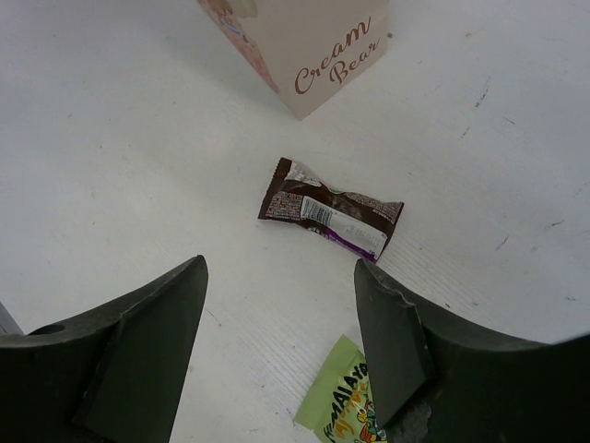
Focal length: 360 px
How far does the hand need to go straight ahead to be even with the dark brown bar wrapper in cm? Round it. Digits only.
12
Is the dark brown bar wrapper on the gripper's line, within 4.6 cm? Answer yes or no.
No.
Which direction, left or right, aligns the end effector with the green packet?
right
